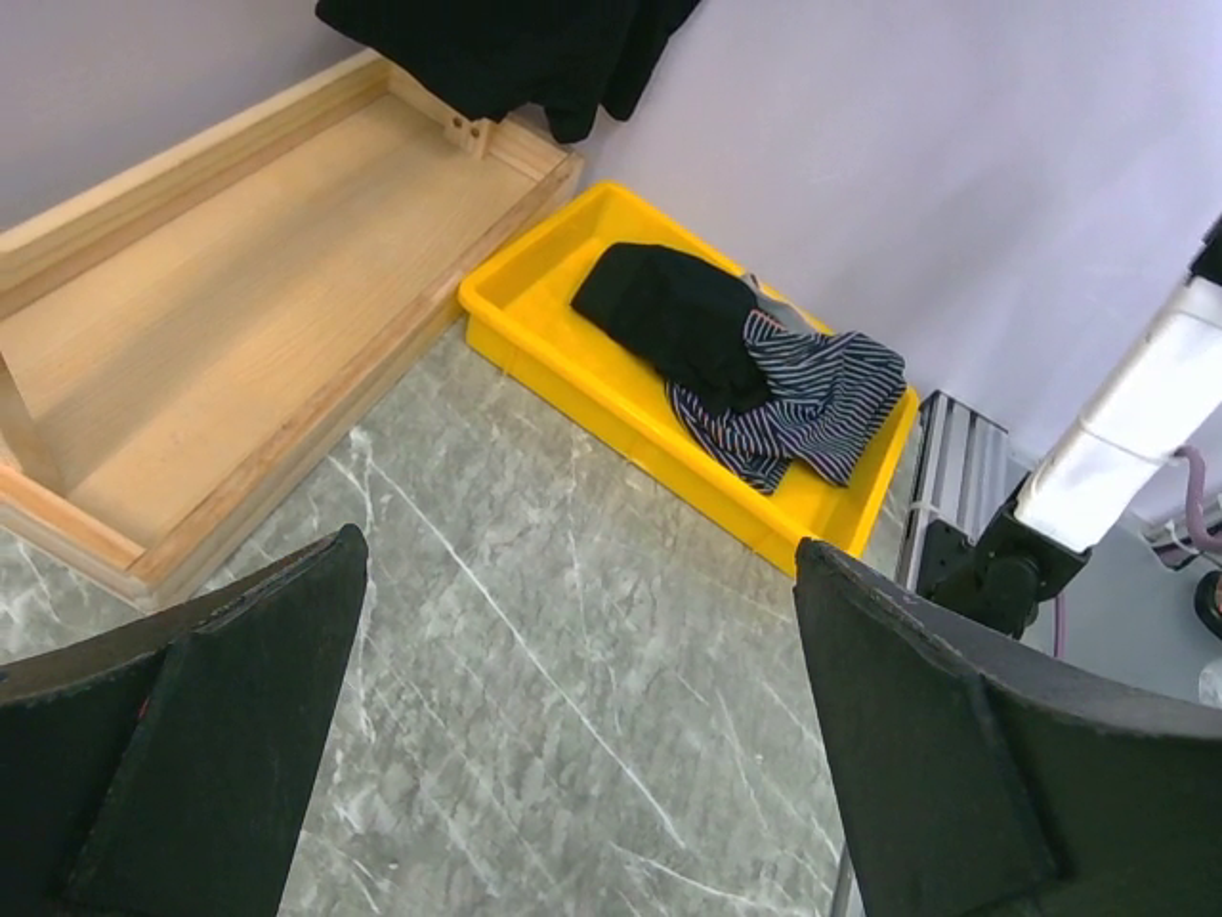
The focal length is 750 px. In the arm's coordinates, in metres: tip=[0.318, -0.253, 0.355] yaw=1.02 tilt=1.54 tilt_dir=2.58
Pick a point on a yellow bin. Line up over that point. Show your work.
Yellow bin: pixel (545, 362)
Where the gripper would land: (401, 857)
Offset right in the picture ≈ 0.042 m
Offset up in the picture ≈ 0.335 m
Picture right, in the arm's axes = (cos(yaw), sin(yaw)) = (cos(1.02), sin(1.02)) = (0.523, 0.852)
Picture up, in the arm's axes = (-sin(yaw), cos(yaw)) = (-0.852, 0.523)
Move = offset right · picture right + offset up · picture up = 0.042 · (0.523, 0.852) + 0.335 · (-0.852, 0.523) = (-0.263, 0.211) m
Goal = tip + move = (0.318, -0.253) + (-0.263, 0.211) = (0.055, -0.042) m
Distance to move = √((-0.263)² + 0.211²) = 0.337 m
Lined up before moving (within 0.02 m)? 0.337 ≥ 0.02, so no
